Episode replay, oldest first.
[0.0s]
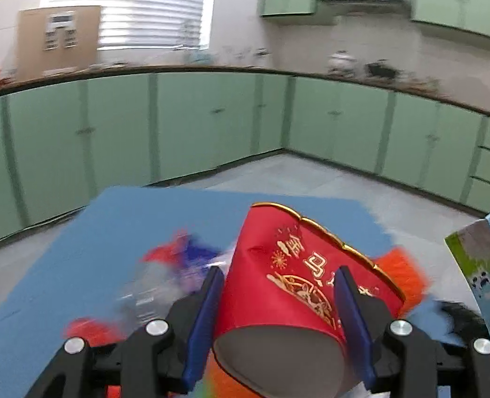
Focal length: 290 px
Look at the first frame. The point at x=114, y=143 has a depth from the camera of 149 centimetres.
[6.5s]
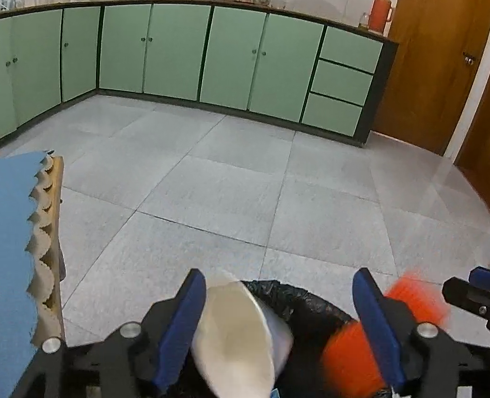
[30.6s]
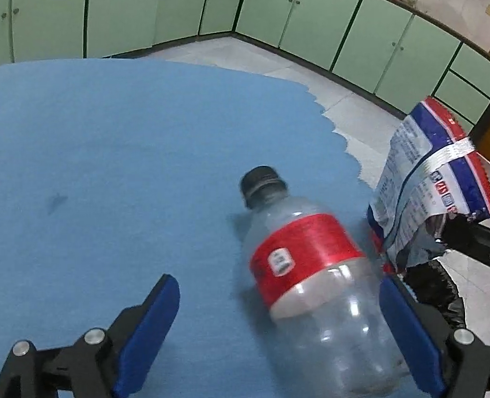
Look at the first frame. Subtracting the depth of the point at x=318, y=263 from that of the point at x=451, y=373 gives -7 centimetres.
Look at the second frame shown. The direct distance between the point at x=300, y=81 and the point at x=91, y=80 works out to 162 centimetres.
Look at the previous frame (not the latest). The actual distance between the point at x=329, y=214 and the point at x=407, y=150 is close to 140 centimetres.
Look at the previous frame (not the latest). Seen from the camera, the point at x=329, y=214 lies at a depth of 117 centimetres.
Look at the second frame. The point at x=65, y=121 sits 161 centimetres from the camera.
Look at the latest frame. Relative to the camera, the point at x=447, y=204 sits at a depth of 12 centimetres.
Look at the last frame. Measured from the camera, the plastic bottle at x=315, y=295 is 12 centimetres away.
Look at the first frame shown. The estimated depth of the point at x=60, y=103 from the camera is 117 centimetres.
